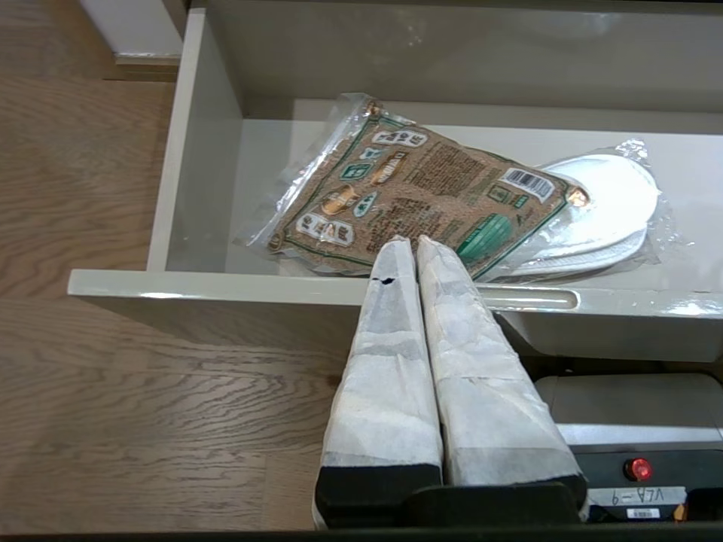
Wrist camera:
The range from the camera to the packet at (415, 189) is 51.1 centimetres.
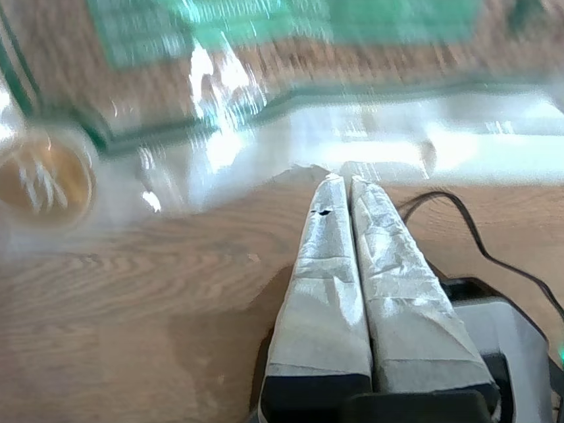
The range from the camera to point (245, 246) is 82.0 centimetres.
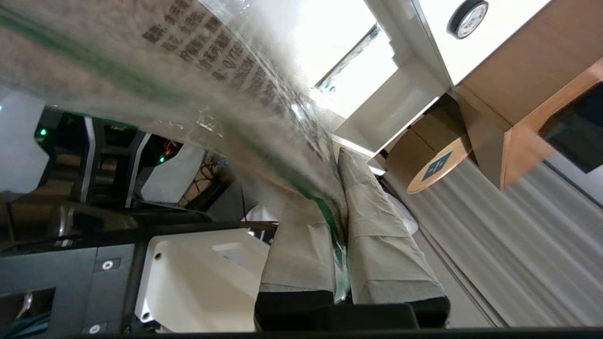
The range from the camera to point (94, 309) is 39.2 centimetres.
